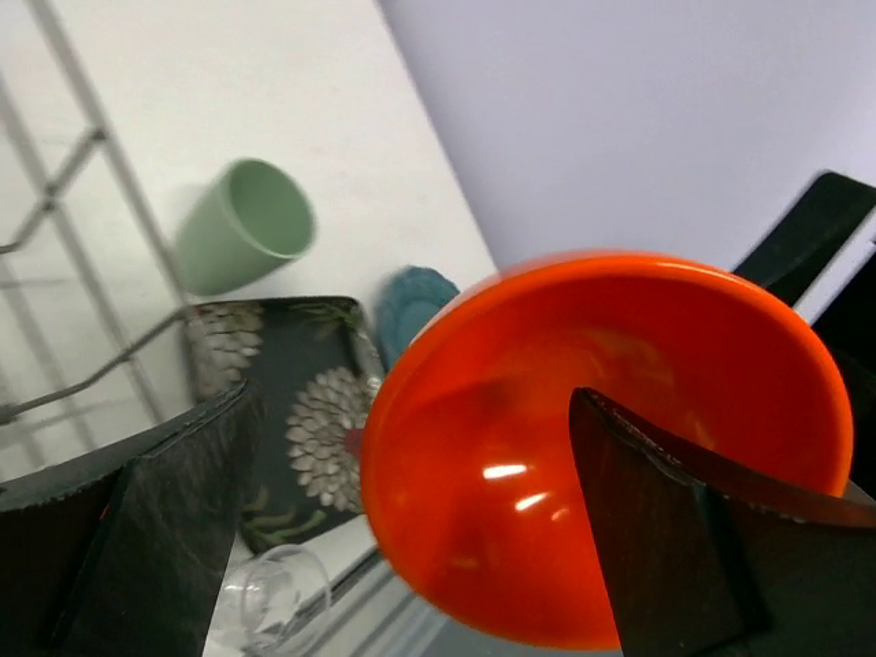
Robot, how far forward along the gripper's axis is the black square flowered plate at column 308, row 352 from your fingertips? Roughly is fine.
210mm
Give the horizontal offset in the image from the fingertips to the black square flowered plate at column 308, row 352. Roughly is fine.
112mm to the left
